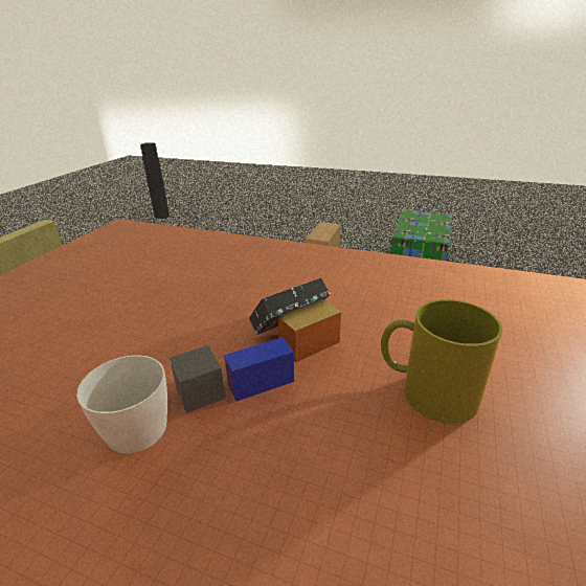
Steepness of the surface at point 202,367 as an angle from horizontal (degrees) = 1
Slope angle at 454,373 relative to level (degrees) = 90
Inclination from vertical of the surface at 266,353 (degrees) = 90
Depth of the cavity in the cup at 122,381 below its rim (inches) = 2.9
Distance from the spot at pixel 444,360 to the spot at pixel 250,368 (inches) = 8.7
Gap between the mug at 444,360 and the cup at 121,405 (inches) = 10.2
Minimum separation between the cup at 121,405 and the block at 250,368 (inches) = 2.9
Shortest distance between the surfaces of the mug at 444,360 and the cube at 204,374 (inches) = 7.8
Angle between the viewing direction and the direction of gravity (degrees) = 59
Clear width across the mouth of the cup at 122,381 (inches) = 3.4
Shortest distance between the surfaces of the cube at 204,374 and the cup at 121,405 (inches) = 0.6
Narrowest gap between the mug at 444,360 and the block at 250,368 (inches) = 4.3
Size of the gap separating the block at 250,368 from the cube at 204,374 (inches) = 0.4
